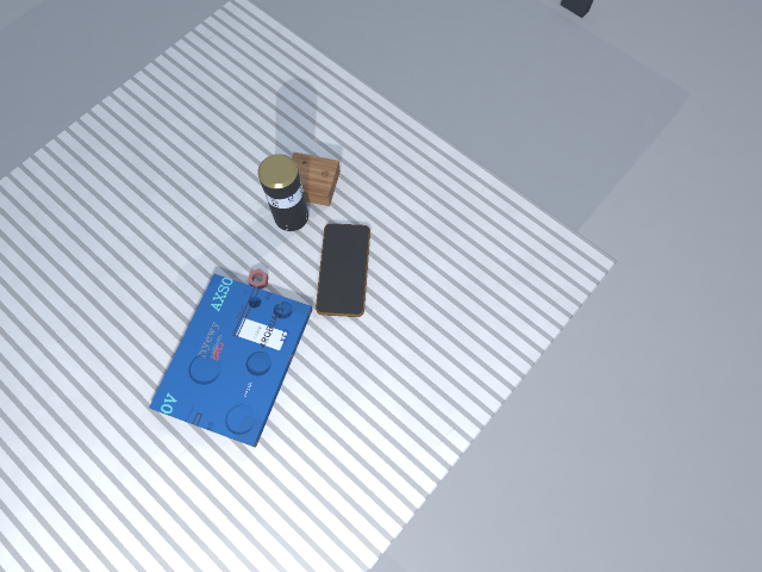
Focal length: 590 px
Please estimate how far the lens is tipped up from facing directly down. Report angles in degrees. Approx. 21 degrees
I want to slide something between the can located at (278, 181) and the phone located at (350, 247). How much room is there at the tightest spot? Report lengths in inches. Approx. 1 inch
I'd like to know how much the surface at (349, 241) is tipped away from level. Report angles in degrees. Approx. 0 degrees
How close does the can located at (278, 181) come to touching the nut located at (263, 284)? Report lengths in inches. Approx. 3 inches
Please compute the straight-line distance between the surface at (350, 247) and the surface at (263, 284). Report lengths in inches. Approx. 5 inches
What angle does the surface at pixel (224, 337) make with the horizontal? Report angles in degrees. Approx. 0 degrees
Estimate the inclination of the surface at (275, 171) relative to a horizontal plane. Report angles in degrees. Approx. 0 degrees
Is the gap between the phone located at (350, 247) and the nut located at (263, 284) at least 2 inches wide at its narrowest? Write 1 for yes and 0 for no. 1
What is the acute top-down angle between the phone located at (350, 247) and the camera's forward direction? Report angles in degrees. Approx. 4 degrees
